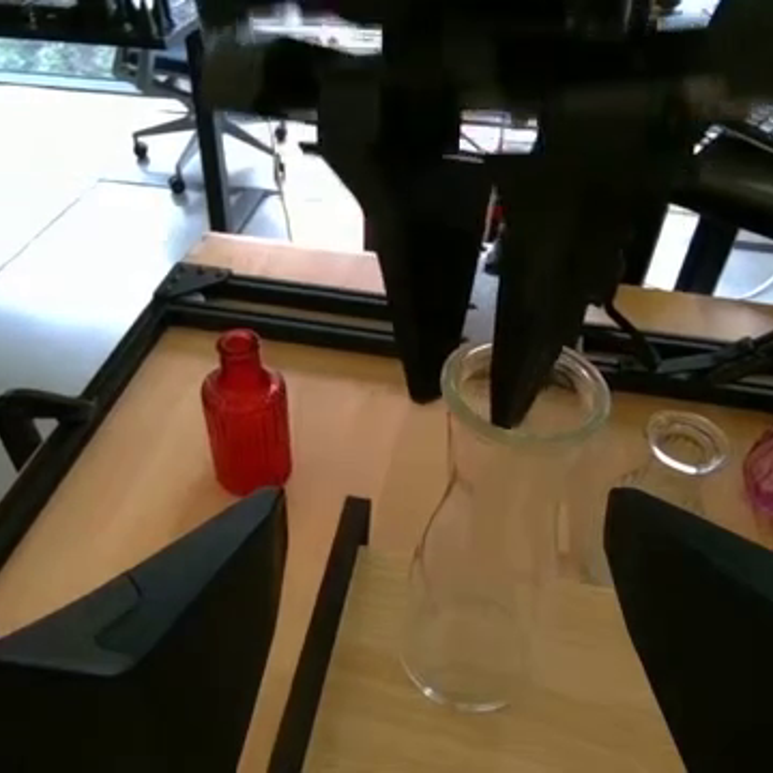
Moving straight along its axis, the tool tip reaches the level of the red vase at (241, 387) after 13.9 inches.
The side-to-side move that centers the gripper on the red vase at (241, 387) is 4.2 inches left.
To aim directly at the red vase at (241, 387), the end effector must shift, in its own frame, down.
